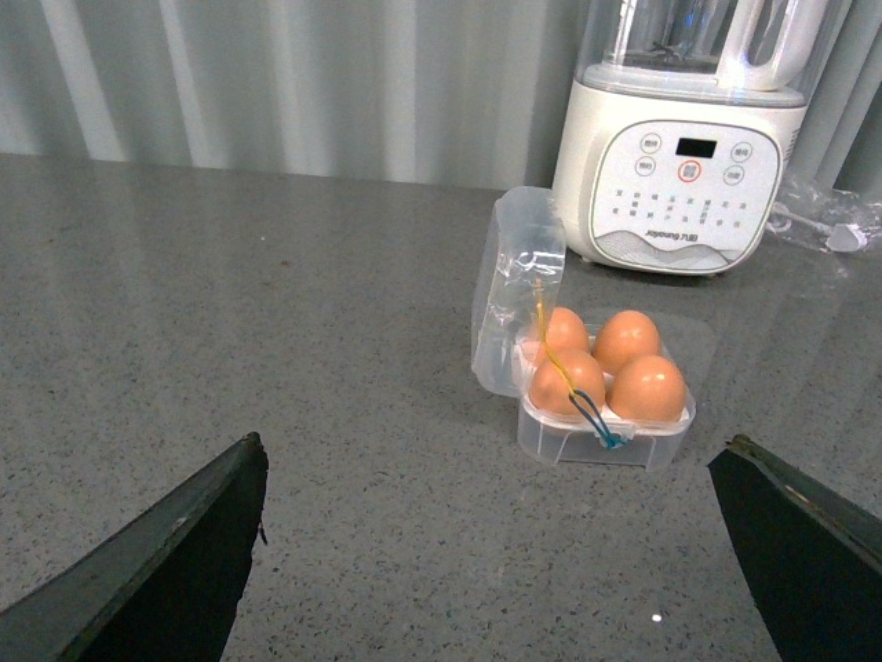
For the egg at 648,392, what's the left/right correction for the gripper? Reply in plain English. For the egg at 648,392: 0.105 meters to the right.
What forward advance puts the fingertips level with the egg at 648,392? Reply in plain English. 0.167 meters ahead.
